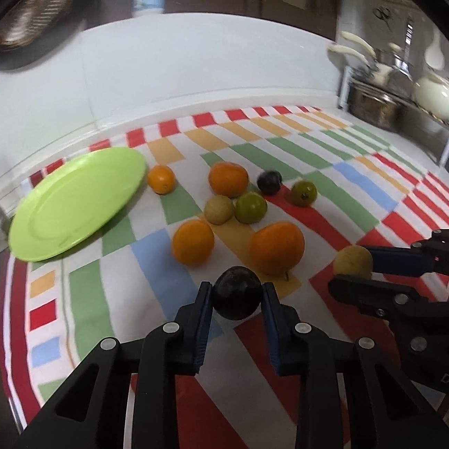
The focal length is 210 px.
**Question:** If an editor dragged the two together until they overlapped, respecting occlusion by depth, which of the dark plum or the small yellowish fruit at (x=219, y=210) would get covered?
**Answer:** the small yellowish fruit

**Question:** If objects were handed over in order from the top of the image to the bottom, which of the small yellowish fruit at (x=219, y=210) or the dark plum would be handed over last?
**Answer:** the dark plum

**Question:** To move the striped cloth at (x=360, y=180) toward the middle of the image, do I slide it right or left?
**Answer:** left

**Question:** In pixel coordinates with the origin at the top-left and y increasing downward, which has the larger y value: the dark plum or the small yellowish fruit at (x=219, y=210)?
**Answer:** the dark plum

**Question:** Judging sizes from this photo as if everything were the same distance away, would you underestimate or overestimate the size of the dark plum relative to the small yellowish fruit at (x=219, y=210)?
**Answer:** overestimate

